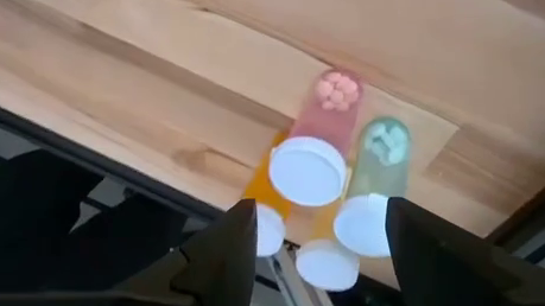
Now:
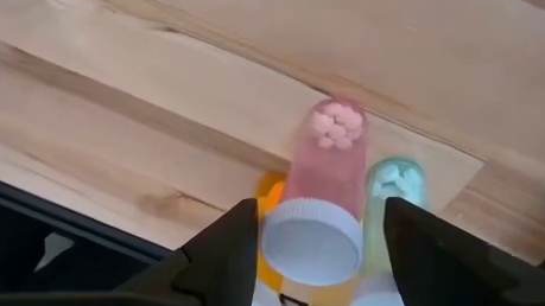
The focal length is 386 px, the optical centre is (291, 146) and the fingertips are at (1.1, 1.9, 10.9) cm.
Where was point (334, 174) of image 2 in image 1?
[332, 131]
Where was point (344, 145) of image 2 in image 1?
[343, 107]
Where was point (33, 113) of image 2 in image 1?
[94, 77]
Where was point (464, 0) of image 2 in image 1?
out of view
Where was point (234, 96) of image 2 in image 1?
[255, 65]
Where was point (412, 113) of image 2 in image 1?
[400, 83]
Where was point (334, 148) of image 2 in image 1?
[334, 110]
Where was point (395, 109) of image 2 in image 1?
[386, 80]
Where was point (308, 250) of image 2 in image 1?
[303, 175]
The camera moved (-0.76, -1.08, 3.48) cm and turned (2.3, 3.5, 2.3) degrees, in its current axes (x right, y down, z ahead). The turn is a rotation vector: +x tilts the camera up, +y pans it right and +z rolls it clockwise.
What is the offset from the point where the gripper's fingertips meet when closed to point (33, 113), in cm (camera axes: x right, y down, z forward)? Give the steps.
Same point in image 1: (94, 77)
Lens distortion: small
Without the rotation = (94, 77) rotated by (-2.3, -3.5, -2.3) degrees = (62, 99)
Shift in x = 62 − 33 = 29 px
Pixels from centre = 62 − 291 = -229 px
Depth = (focal length × move right − pixels from centre × move ahead) ÷ shift = (386 × (-0.76) − (-229) × 3.48) ÷ 29 = (-293.36 − (-796.92)) ÷ 29 = 503.56 ÷ 29 = 17.4 cm
Right of the camera ≈ -11.8 cm
Down from the camera ≈ -1.5 cm
From the fingertips = (right, down, depth) − fingertips = (-11.8, -1.5, 17.4) − (1.1, 1.9, 10.9) = (-12.9, -3.4, 6.5) cm
Between the fingers? no
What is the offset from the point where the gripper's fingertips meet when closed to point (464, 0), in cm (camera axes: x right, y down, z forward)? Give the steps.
Same point in image 1: out of view, so can't triangulate
Depth by eye ≈ 11.4 cm
Right of the camera = (x − centre x) × depth ÷ focal length = (464 − 291) × 11.4 ÷ 386 = 5.1 cm
Down from the camera = (y − centre y) × depth ÷ focal length = (0 − 146) × 11.4 ÷ 386 = -4.3 cm
From the fingertips = (right, down, depth) − fingertips = (5.1, -4.3, 11.4) − (1.1, 1.9, 10.9) = (4.0, -6.2, 0.5) cm
Between the fingers? no
